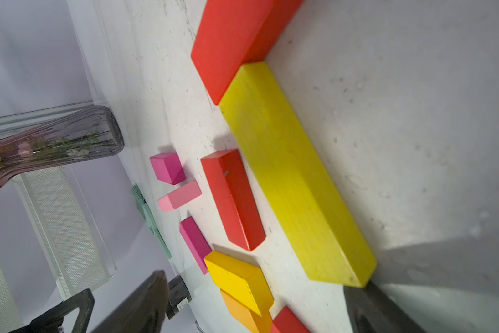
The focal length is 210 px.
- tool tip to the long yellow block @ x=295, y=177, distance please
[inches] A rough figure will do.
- 2 inches.
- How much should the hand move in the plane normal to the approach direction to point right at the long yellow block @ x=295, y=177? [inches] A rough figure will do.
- Right 1 inch, then up 2 inches.
